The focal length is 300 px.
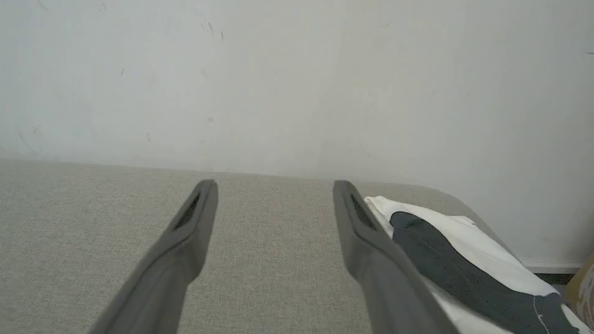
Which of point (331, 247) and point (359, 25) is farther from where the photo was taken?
point (359, 25)

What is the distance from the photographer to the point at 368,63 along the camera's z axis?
525mm

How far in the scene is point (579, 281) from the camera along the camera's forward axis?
0.74 meters

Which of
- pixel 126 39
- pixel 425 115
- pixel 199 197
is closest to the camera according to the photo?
pixel 199 197

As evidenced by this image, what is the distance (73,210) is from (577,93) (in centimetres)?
82.7

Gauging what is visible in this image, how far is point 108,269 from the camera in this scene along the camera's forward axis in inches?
10.81

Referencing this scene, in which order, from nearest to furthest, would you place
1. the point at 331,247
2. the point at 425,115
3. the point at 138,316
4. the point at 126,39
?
the point at 138,316, the point at 331,247, the point at 126,39, the point at 425,115

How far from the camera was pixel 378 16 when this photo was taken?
0.48m

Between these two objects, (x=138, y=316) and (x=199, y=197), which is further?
(x=199, y=197)

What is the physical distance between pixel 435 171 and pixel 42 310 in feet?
2.12

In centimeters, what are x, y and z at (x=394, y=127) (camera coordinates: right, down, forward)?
(18.3, -7.6, 59.1)

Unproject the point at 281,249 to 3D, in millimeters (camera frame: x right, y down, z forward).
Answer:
(-17, 88, 333)

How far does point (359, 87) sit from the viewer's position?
546 mm

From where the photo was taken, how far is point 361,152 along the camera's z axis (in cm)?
61.7

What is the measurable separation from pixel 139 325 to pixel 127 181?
0.41 m

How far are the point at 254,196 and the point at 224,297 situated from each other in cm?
16.8

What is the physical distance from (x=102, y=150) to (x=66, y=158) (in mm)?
87

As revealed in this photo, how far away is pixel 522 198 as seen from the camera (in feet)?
2.25

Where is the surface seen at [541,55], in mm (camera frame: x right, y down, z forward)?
(420, -191, 528)

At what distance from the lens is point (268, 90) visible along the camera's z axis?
0.54m

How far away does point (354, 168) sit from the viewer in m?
0.64

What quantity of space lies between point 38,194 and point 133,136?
0.24m

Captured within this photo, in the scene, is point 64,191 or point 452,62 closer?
point 64,191
